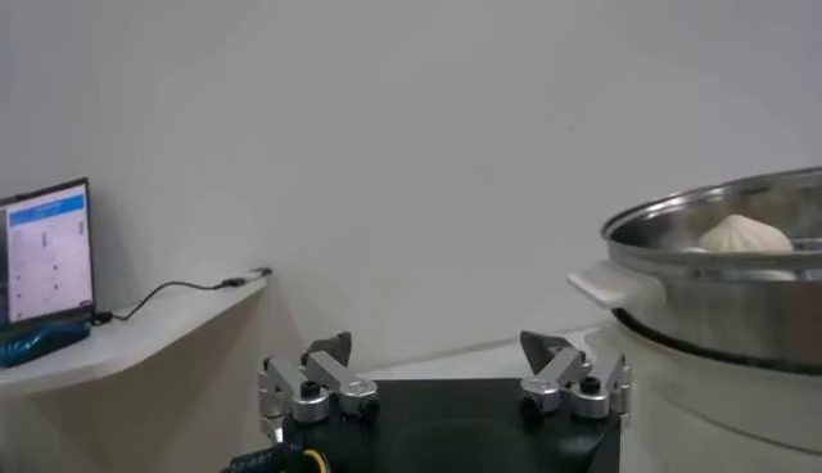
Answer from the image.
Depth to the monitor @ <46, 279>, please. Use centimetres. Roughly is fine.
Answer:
Its depth is about 74 centimetres.
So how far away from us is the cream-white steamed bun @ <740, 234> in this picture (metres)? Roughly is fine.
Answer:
That's 0.38 metres.
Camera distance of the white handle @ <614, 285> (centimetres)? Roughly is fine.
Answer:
32 centimetres, roughly.
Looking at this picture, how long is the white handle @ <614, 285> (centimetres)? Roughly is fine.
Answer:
Maybe 8 centimetres.
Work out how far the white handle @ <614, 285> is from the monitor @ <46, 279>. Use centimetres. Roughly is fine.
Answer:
Close to 91 centimetres.
